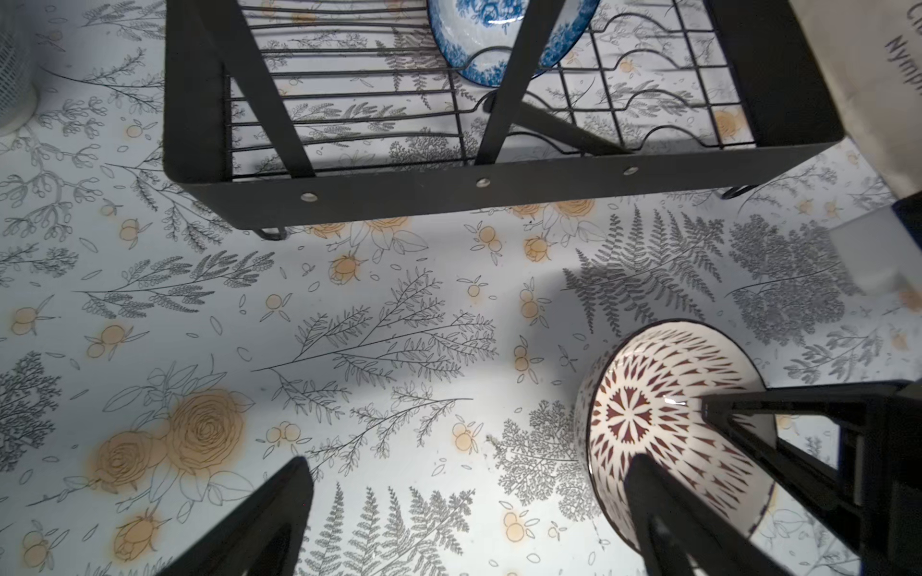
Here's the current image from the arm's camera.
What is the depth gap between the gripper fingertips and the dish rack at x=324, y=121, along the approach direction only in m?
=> 0.204 meters.
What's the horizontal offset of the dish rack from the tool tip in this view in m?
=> Left by 0.105 meters.
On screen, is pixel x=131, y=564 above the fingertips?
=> No.
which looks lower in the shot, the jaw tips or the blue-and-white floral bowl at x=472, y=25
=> The jaw tips.
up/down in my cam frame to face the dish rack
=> Up.
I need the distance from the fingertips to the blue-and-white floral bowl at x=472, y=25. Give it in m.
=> 0.274 meters.
